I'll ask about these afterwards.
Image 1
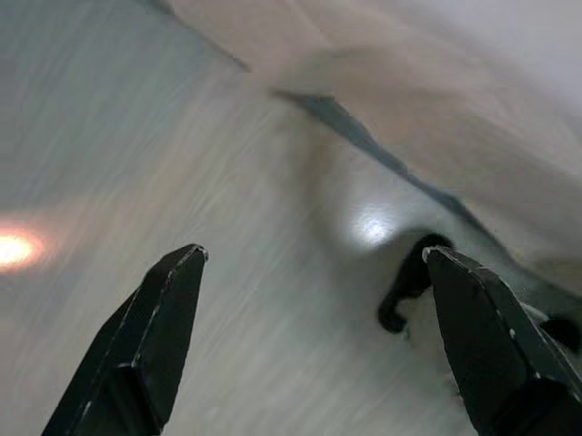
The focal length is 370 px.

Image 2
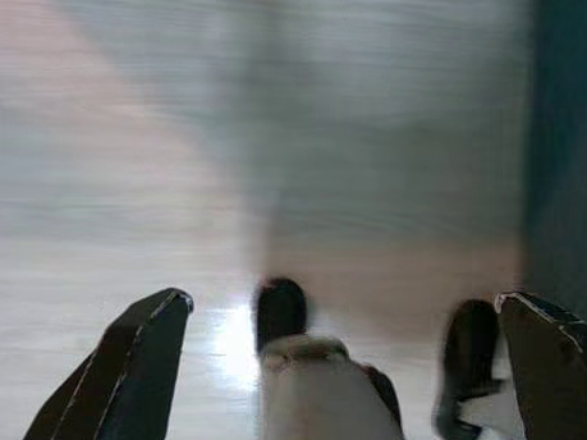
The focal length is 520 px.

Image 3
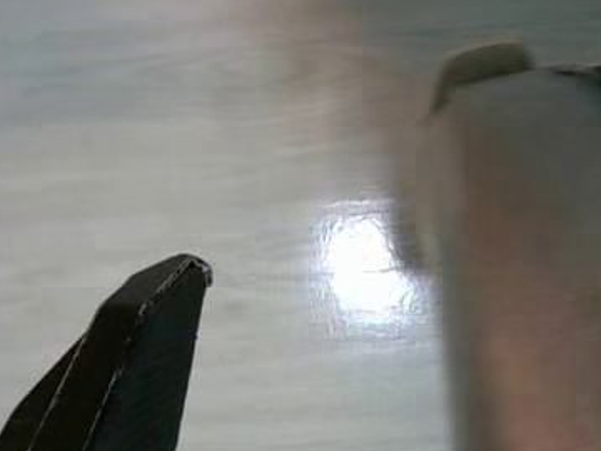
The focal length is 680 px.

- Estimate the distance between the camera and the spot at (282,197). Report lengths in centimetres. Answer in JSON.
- {"result_cm": 56.0}
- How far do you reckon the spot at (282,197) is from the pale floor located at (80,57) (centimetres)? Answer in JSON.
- {"result_cm": 19.3}
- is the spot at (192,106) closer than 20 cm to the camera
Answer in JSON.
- {"result": false}
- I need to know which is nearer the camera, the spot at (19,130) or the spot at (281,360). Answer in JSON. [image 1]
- {"result": "spot at (281,360)"}
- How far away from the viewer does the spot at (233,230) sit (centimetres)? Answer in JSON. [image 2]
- {"result_cm": 65.4}
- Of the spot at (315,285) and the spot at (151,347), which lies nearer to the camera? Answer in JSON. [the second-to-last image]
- {"result": "spot at (151,347)"}
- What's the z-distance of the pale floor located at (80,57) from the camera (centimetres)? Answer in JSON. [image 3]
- {"result_cm": 55.3}
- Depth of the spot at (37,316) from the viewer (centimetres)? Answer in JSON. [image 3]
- {"result_cm": 60.7}
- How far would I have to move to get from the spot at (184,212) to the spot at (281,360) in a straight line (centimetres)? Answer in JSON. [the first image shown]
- {"result_cm": 34.0}
